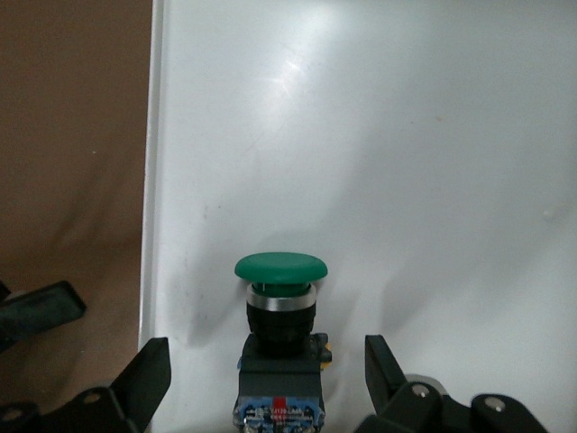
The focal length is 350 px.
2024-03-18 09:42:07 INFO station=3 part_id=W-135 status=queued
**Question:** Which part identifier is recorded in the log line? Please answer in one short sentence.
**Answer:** The recorded part identifier is W-135.

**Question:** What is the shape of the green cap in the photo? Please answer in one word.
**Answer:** Round

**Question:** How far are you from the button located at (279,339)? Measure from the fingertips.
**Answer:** About 1.4 cm

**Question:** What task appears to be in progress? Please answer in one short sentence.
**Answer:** The gripper appears to be positioned to press or pick up a push button.

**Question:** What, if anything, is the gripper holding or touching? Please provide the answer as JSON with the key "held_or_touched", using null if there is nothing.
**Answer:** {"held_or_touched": null}

